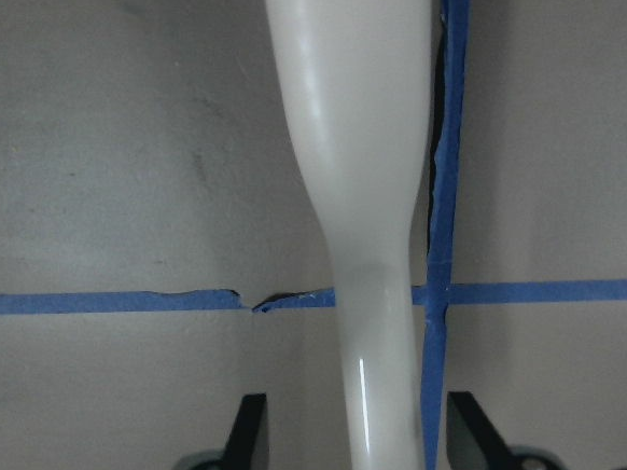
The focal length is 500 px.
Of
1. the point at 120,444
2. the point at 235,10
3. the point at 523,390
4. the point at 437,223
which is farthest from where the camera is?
the point at 120,444

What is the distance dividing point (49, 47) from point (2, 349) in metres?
0.140

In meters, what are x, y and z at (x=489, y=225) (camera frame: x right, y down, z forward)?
(0.069, -0.004, 0.195)

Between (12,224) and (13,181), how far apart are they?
19mm

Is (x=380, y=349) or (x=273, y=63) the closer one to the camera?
(x=380, y=349)

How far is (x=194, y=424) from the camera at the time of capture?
245 mm

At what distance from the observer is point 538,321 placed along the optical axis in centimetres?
21.2

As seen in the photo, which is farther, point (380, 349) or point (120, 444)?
point (120, 444)

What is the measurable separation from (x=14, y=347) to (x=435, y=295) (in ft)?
0.627

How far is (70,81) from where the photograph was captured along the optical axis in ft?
0.587

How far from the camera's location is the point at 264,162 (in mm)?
188

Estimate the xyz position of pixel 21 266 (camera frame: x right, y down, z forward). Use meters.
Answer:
(-0.123, 0.013, 0.212)

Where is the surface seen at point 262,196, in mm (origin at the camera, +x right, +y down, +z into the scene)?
(-20, -15, 194)

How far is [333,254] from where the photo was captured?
14.4 centimetres

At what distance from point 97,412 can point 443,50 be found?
0.225 metres

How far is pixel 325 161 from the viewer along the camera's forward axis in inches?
5.22

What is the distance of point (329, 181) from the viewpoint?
5.28 inches

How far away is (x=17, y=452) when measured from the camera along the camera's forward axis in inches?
10.18

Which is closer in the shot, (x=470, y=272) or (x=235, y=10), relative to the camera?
(x=235, y=10)

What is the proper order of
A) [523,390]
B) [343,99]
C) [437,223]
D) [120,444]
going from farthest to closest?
[120,444]
[523,390]
[437,223]
[343,99]

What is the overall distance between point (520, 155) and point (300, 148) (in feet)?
0.305

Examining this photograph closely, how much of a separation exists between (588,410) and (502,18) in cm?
18.2

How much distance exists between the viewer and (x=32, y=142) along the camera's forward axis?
189 mm
